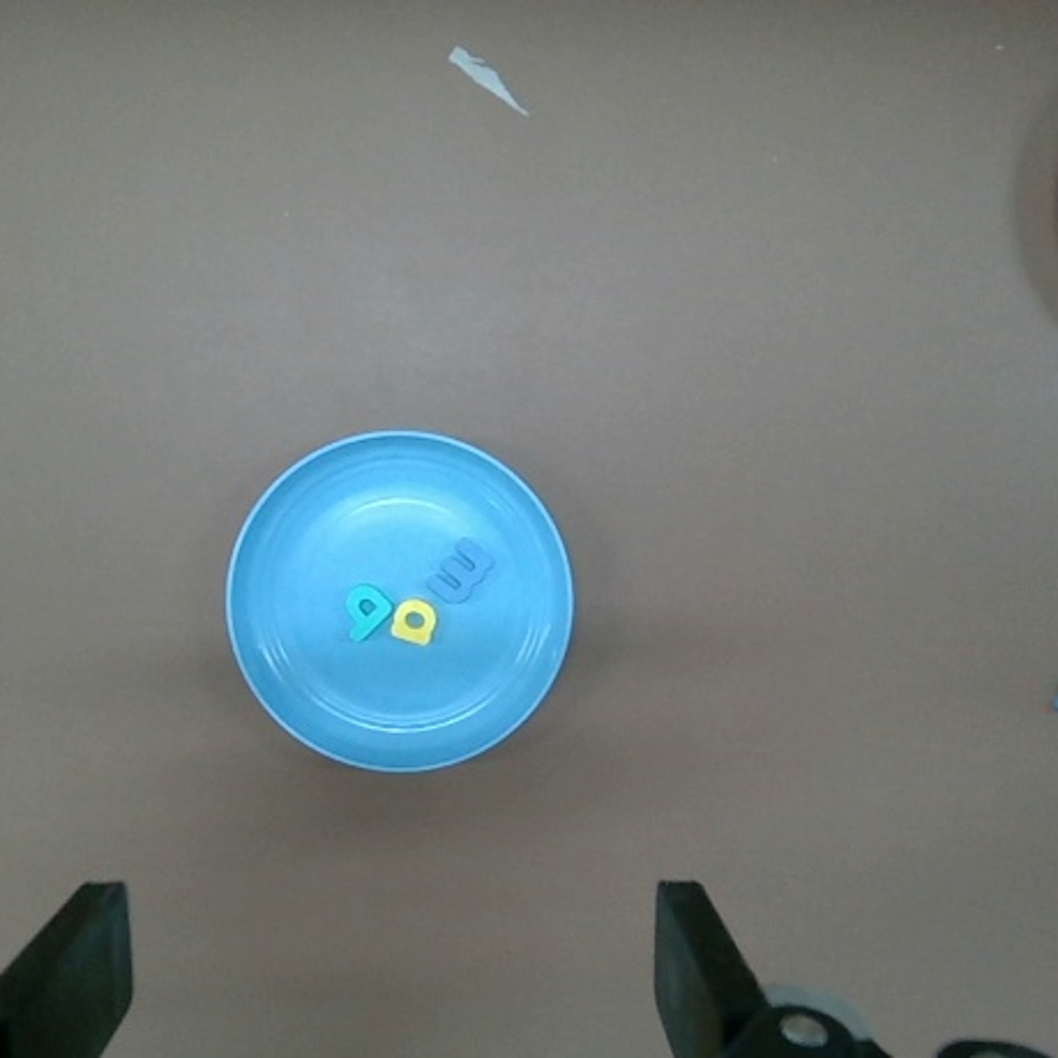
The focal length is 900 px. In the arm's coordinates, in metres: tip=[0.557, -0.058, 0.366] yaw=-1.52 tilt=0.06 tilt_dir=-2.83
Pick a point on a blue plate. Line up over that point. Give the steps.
Blue plate: pixel (402, 582)
Where the gripper would land: (425, 581)
Error right in the picture: about -0.014 m
Error up in the picture: about 0.000 m
Picture right, in the arm's axes = (cos(yaw), sin(yaw)) = (cos(-1.52), sin(-1.52)) = (0.051, -0.999)
Picture up, in the arm's axes = (-sin(yaw), cos(yaw)) = (0.999, 0.051)
Move = error right * picture right + error up * picture up = -0.014 * (0.051, -0.999) + 0.000 * (0.999, 0.051) = (-0.001, 0.014) m
New position = tip + move = (0.557, -0.058) + (-0.001, 0.014) = (0.556, -0.044) m
Length of the move = sqrt((-0.001)^2 + 0.014^2) = 0.014 m
Lined up before the move (within 0.02 m)? 0.014 < 0.02, so yes
